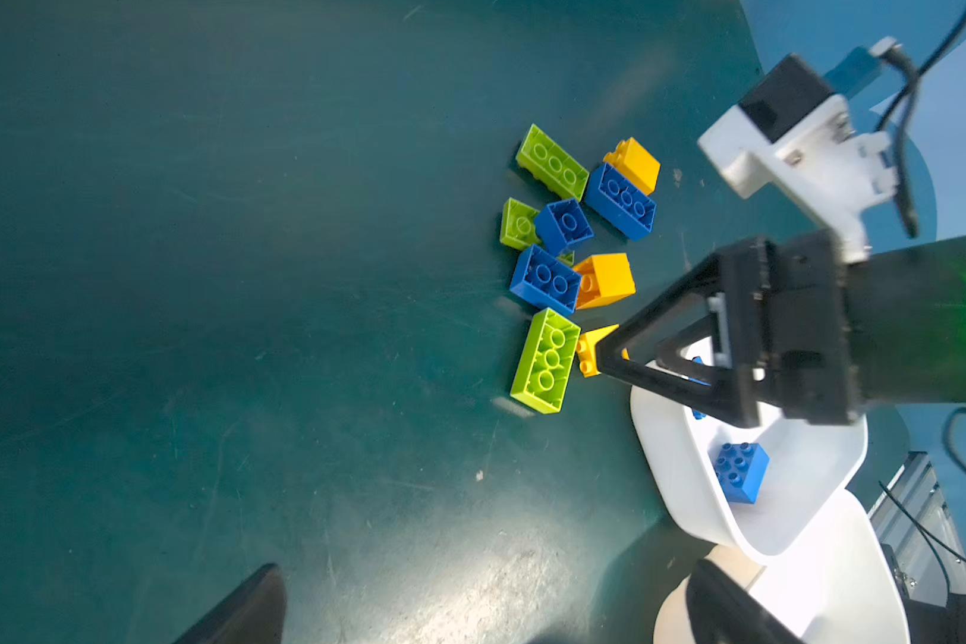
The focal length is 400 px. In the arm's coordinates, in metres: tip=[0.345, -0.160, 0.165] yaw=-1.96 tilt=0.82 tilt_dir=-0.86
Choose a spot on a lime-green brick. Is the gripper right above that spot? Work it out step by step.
Lime-green brick: at (553, 334)
Spot straight below the gripper: (361, 504)
Offset right in the image ~ 0.126 m
Offset up in the image ~ 0.104 m
Image right, in the arm's axes = (cos(yaw), sin(yaw)) = (cos(-1.96), sin(-1.96)) = (-0.379, -0.925)
Image up, in the arm's axes = (-sin(yaw), cos(yaw)) = (0.925, -0.379)
Move = offset right * image right + offset up * image up = 0.126 * (-0.379, -0.925) + 0.104 * (0.925, -0.379) = (0.048, -0.156) m
Target = tip + move = (0.345, -0.160) + (0.048, -0.156) = (0.393, -0.316) m
Distance to move = sqrt(0.048**2 + (-0.156)**2) = 0.163 m
Lined up (within 0.02 m)? 0.163 >= 0.02, so no
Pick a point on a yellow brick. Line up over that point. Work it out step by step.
Yellow brick: at (632, 160)
Spot straight below the gripper: (361, 504)
Offset right in the image ~ 0.203 m
Offset up in the image ~ 0.254 m
Image right, in the arm's axes = (cos(yaw), sin(yaw)) = (cos(-1.96), sin(-1.96)) = (-0.379, -0.925)
Image up, in the arm's axes = (-sin(yaw), cos(yaw)) = (0.925, -0.379)
Move = offset right * image right + offset up * image up = 0.203 * (-0.379, -0.925) + 0.254 * (0.925, -0.379) = (0.158, -0.284) m
Target = tip + move = (0.345, -0.160) + (0.158, -0.284) = (0.503, -0.444) m
Distance to move = sqrt(0.158**2 + (-0.284)**2) = 0.325 m
Lined up already (within 0.02 m)? 0.325 >= 0.02, so no
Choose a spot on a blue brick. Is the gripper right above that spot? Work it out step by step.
Blue brick: at (546, 282)
Spot straight below the gripper: (361, 504)
Offset right in the image ~ 0.119 m
Offset up in the image ~ 0.141 m
Image right, in the arm's axes = (cos(yaw), sin(yaw)) = (cos(-1.96), sin(-1.96)) = (-0.379, -0.925)
Image up, in the arm's axes = (-sin(yaw), cos(yaw)) = (0.925, -0.379)
Move = offset right * image right + offset up * image up = 0.119 * (-0.379, -0.925) + 0.141 * (0.925, -0.379) = (0.085, -0.164) m
Target = tip + move = (0.345, -0.160) + (0.085, -0.164) = (0.430, -0.324) m
Distance to move = sqrt(0.085**2 + (-0.164)**2) = 0.185 m
Lined up (within 0.02 m)? 0.185 >= 0.02, so no
